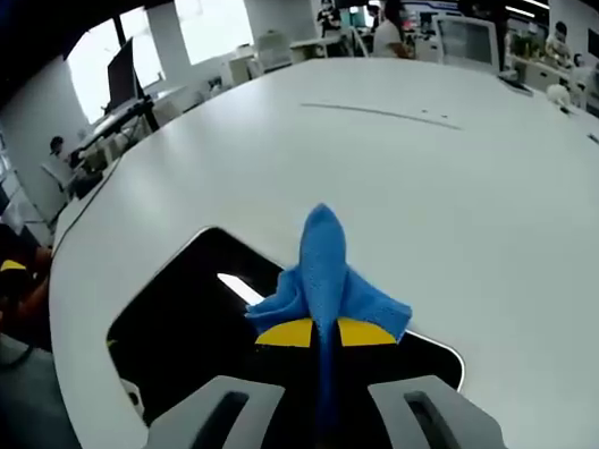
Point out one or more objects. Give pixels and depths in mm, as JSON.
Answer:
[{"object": "blue cleaning cloth", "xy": [326, 270], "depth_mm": 119}, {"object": "table", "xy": [481, 196], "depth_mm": 174}]

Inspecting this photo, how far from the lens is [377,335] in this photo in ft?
0.281

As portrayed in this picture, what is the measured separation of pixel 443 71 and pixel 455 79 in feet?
0.337

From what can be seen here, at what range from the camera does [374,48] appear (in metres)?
1.465

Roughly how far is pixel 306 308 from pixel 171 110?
7.041ft

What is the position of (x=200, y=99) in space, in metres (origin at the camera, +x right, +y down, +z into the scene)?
(-2.038, -2.485, 4.078)

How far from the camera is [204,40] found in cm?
350.3

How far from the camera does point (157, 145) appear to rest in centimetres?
48.2

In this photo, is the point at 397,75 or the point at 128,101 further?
the point at 128,101

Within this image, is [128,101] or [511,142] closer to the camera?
[511,142]

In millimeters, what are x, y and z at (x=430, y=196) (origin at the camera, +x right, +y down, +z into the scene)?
(115, -24, 189)

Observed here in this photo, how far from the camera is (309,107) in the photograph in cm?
40.5

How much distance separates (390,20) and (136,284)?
229.7cm

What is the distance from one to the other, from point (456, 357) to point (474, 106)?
0.440 m

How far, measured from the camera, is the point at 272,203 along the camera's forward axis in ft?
0.744

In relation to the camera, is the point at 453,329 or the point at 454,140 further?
the point at 454,140

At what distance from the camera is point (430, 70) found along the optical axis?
0.535 meters

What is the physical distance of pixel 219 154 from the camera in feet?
1.104
